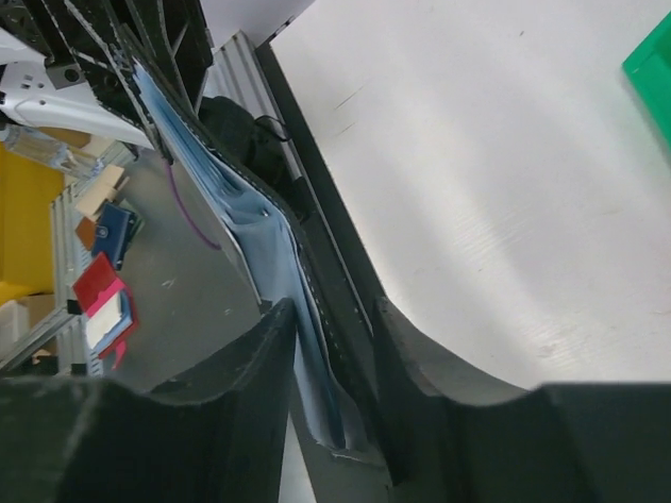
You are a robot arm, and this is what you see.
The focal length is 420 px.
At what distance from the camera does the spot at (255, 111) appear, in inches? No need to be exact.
around 26in
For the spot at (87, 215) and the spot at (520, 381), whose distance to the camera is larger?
the spot at (87, 215)
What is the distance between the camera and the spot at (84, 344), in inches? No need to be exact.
around 28in
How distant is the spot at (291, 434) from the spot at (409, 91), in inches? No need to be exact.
around 17in
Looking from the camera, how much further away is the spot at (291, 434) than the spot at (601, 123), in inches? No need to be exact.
around 3in
